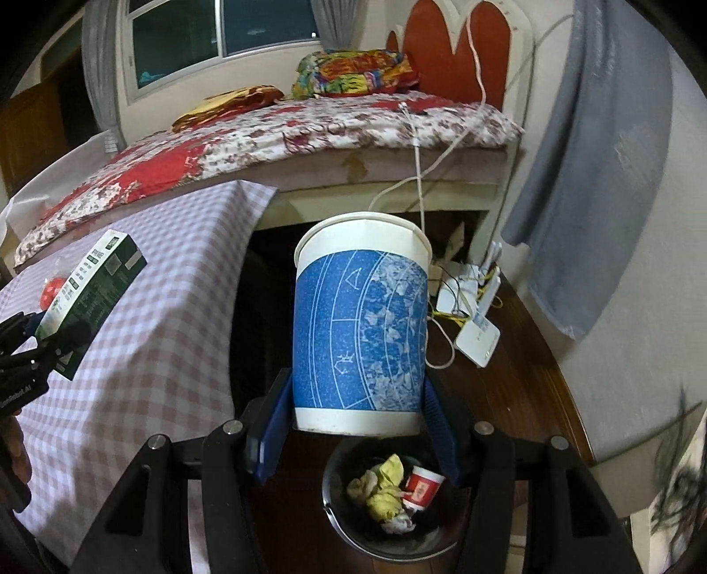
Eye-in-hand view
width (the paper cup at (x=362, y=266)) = 5 centimetres
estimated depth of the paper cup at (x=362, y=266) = 10 centimetres
